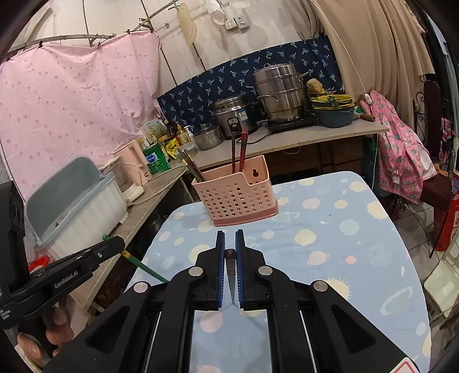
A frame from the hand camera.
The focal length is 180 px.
Prompt: For the quickest grab of the blue planet-print cloth located at [332, 232], should the gripper parked at the right or left edge of the picture be used?
Response: right

Prompt: From which side should air be blown at the blue planet-print cloth located at [332, 232] to move it away from the photo's middle, right or left?
Response: left

